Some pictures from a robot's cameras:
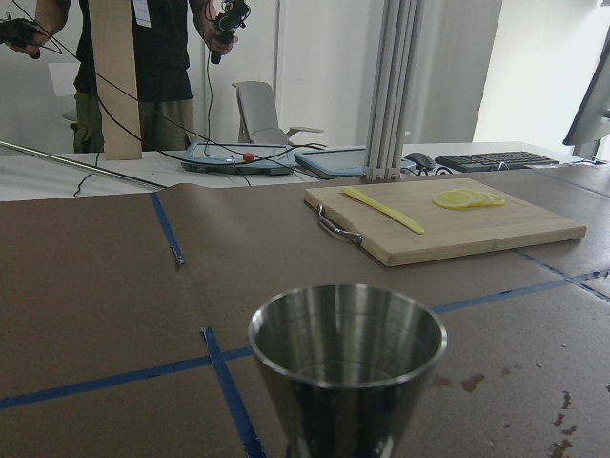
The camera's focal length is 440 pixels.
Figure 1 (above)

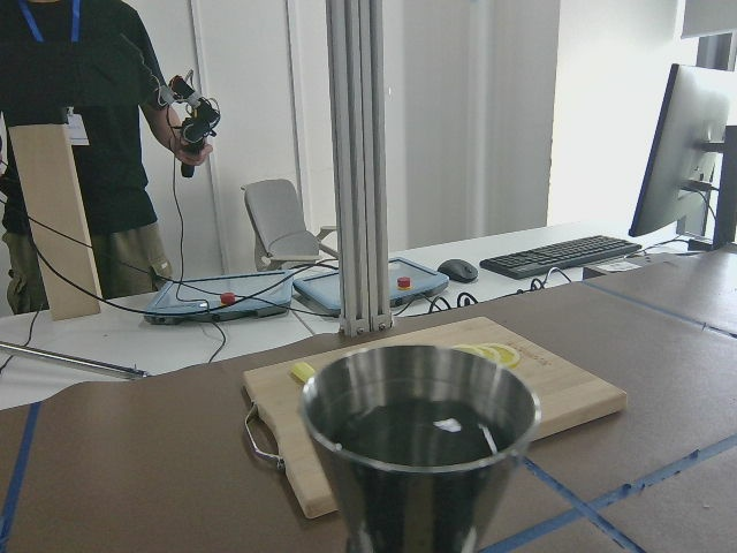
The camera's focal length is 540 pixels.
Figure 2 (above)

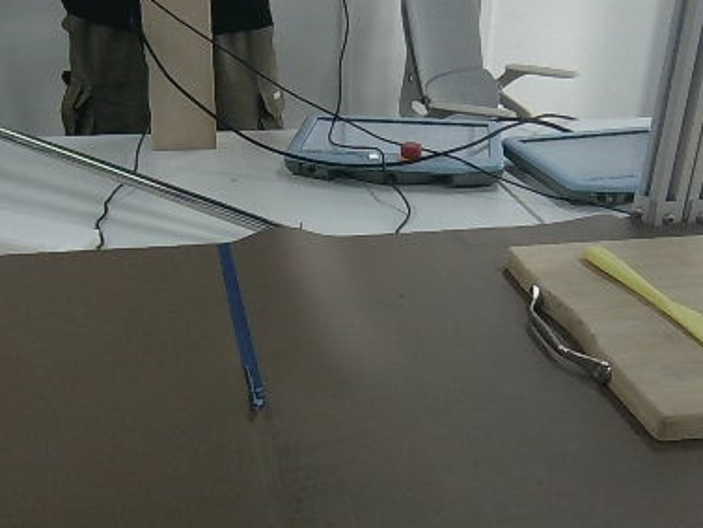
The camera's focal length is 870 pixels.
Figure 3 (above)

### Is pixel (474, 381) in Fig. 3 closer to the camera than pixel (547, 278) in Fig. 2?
Yes.

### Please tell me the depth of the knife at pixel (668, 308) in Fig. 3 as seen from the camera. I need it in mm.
579 mm.

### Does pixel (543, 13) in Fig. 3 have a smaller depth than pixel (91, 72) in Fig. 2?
No.

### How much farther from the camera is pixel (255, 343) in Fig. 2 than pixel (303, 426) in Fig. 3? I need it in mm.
484 mm.

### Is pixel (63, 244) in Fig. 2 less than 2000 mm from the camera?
Yes.

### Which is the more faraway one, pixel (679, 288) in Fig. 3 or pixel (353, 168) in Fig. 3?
Pixel (353, 168) in Fig. 3.

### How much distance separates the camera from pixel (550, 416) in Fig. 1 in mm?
303 mm.

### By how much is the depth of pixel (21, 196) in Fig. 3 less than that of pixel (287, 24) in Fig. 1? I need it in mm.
1461 mm.

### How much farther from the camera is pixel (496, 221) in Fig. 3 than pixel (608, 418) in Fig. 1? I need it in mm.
754 mm.

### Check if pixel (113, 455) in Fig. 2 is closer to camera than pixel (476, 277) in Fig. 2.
Yes.

